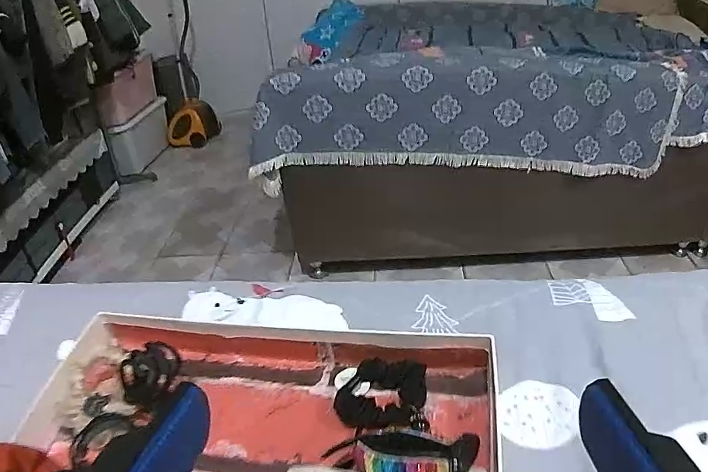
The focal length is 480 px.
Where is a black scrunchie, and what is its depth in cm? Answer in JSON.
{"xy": [405, 377], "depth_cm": 31.2}
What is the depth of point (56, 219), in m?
1.811
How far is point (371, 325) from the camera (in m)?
0.378
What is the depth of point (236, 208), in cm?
210.8
